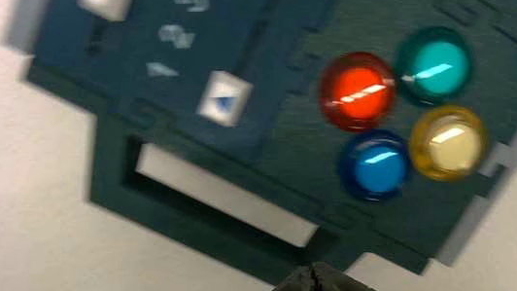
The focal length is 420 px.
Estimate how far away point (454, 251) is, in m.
0.205
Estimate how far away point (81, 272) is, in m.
0.292
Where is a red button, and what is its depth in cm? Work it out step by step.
Pixel: (359, 80)
Edge pixels: (357, 53), (357, 130)
Size in pixels = 130 - 53 = 77 px
True size ≈ 3.2 cm
Depth = focal length * true size / size in pixels = 420 * 3.2 / 77 = 17.5 cm
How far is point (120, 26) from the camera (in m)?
0.166
